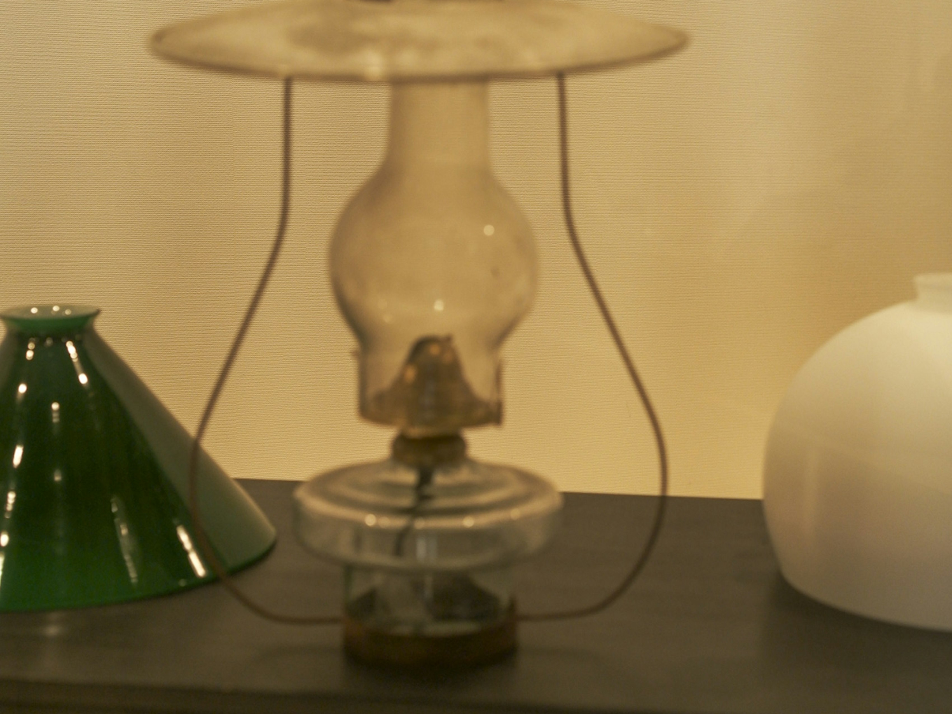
1. Along whichever side is longest, how long is the lamp base ring near (430, 644) (cm)? No need to be exact.
8 centimeters
2. Work out how long the round metal reflector shade near (416, 41) is. I need it in cm. No need to be exact.
23 centimeters
3. If I drew a straight line from the lamp base ring near (430, 644) to the oil lamp near (429, 255), how long would it be (cm)? No need to be exact.
18 centimeters
